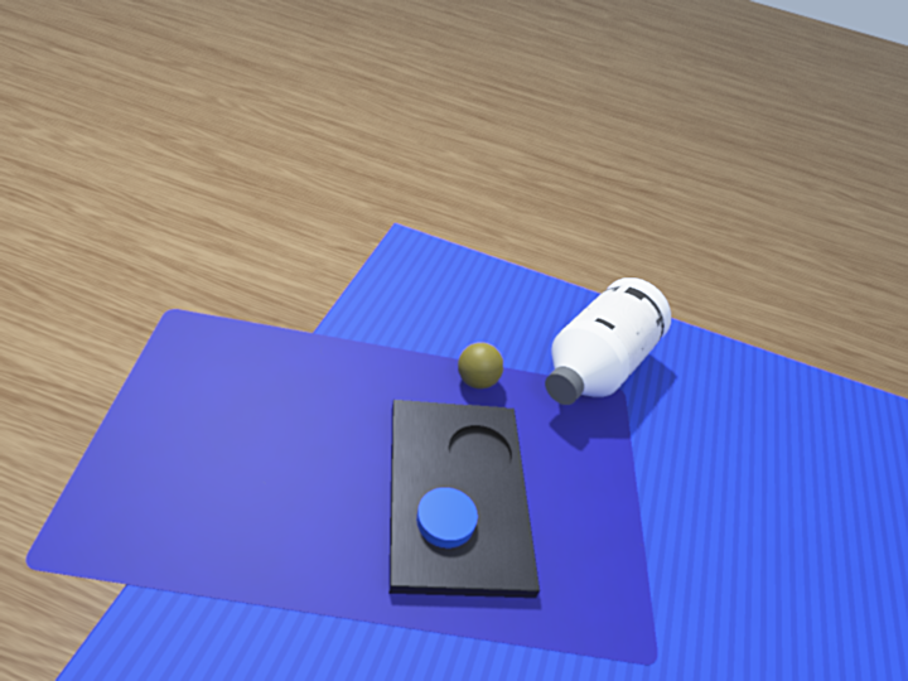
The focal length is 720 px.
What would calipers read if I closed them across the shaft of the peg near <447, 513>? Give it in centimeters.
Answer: 4.2
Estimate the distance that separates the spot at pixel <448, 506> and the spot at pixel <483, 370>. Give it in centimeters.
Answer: 13.0
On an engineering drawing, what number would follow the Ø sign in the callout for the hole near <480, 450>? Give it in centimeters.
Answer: 5.1
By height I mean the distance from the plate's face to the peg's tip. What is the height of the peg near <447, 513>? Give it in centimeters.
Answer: 1.0
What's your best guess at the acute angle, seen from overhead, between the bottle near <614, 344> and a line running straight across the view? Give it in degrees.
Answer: 52
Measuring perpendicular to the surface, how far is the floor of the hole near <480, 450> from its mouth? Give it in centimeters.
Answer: 0.6
